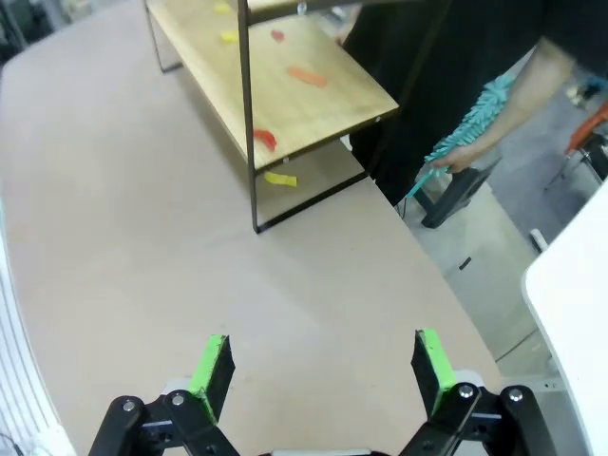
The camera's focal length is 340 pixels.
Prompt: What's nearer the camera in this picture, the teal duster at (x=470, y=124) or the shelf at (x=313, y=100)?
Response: The shelf

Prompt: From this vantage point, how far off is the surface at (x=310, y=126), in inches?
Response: Approximately 14 in

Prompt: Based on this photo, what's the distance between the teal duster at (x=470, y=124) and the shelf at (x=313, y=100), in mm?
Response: Approximately 404 mm

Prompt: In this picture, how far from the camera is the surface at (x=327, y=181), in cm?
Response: Approximately 53 cm

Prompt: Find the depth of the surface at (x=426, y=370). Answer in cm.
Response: Approximately 11 cm

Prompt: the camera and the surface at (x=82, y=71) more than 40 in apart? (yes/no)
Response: No

